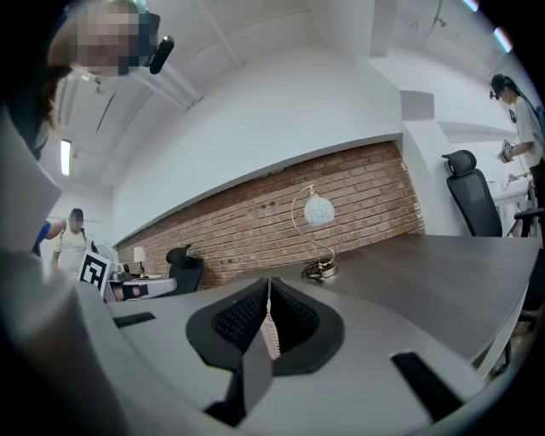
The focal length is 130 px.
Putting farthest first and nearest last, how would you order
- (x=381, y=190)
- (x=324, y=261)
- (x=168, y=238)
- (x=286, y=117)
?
(x=168, y=238) > (x=286, y=117) > (x=381, y=190) > (x=324, y=261)

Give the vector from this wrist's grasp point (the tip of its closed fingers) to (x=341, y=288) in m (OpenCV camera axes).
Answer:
(0.238, 0.188, 0.258)

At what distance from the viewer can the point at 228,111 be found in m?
1.02

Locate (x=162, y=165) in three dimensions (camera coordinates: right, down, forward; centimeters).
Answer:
(-138.7, -63.3, 126.9)

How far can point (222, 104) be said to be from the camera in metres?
1.06

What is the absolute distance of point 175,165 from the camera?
1165 mm

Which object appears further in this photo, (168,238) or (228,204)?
(168,238)

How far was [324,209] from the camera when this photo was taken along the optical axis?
1.673 ft

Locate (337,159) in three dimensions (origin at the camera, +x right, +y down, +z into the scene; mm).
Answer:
(478, -412, 841)

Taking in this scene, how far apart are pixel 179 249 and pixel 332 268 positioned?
1.14 m

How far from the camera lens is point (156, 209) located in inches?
47.70

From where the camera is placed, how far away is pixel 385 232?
0.70 meters

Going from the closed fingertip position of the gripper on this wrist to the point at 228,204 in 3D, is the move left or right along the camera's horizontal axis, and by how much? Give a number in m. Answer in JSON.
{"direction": "left", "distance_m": 0.366}

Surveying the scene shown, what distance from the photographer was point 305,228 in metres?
0.87

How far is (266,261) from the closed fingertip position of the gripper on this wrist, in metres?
0.86

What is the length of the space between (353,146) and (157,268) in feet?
8.28

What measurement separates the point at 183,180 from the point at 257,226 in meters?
0.88

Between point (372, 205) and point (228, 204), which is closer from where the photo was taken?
point (372, 205)

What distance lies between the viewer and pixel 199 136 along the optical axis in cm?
109.5

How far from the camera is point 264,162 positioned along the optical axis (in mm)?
851

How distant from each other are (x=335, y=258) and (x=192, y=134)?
5.735ft

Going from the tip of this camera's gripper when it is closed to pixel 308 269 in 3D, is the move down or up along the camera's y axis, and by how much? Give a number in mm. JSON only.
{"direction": "down", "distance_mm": 205}

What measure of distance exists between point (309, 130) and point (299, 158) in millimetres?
218

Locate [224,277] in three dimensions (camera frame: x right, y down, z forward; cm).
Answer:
(-41.4, 53.1, 101.3)

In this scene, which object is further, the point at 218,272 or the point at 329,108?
the point at 218,272

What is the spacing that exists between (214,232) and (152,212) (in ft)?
3.16

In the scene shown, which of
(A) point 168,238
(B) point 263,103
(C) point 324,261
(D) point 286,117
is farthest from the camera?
(A) point 168,238
